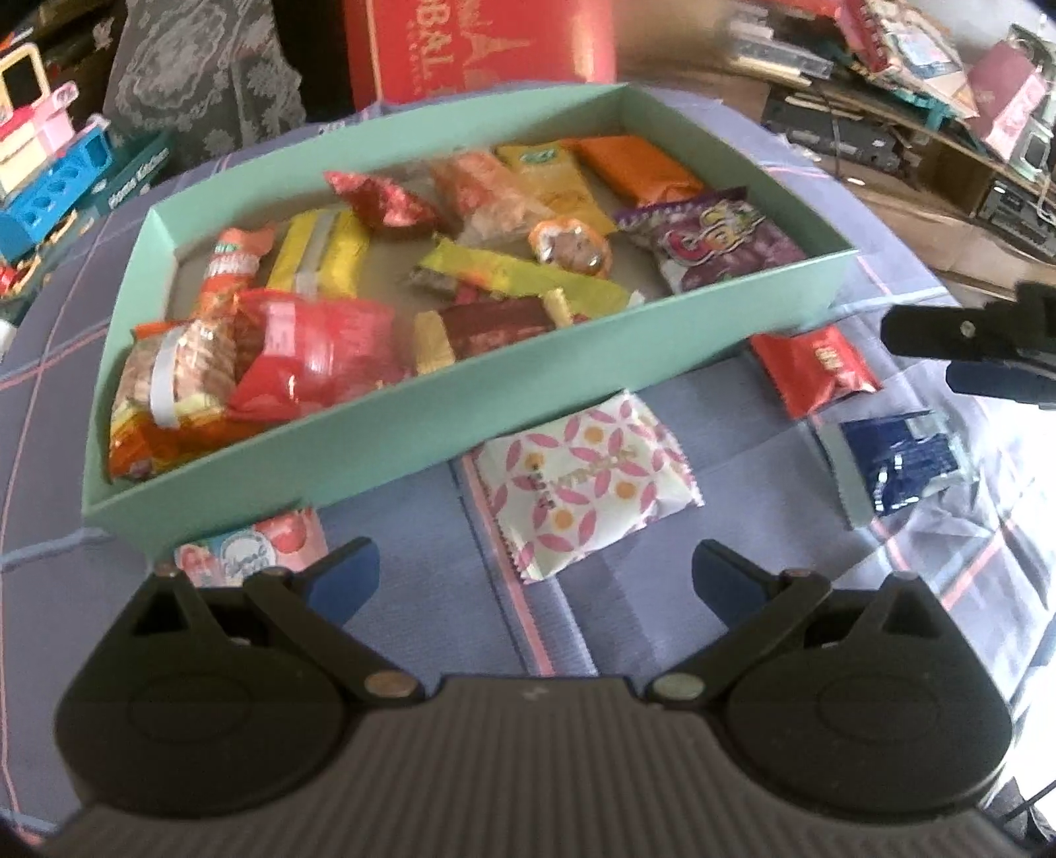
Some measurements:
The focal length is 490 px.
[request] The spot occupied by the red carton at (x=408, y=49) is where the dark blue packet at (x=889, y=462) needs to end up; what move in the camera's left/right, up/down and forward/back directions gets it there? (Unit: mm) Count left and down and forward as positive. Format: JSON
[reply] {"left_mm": 324, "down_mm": -479, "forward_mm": 269}
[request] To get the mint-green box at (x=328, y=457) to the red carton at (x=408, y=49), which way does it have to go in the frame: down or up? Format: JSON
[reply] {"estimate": "up"}
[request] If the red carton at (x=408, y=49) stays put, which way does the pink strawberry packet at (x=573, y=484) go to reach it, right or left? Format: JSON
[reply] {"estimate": "left"}
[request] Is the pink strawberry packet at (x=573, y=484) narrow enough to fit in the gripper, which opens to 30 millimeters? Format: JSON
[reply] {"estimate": false}
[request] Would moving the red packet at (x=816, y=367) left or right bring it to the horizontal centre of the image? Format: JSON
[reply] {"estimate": "left"}
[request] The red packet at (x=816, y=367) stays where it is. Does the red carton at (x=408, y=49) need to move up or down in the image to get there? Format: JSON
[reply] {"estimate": "down"}
